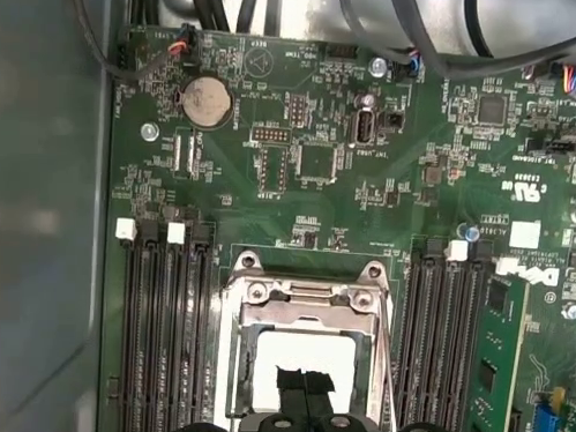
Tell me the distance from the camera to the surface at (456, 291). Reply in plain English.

8.1 inches from the camera.

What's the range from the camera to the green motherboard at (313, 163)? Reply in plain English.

The green motherboard at (313, 163) sits about 7.9 inches away.

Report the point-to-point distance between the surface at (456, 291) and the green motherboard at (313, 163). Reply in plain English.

About 3.4 inches, straight-line.

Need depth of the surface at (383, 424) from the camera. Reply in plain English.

Somewhere near 8.4 inches.

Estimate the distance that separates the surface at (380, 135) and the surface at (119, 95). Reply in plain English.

I get 4.5 inches.

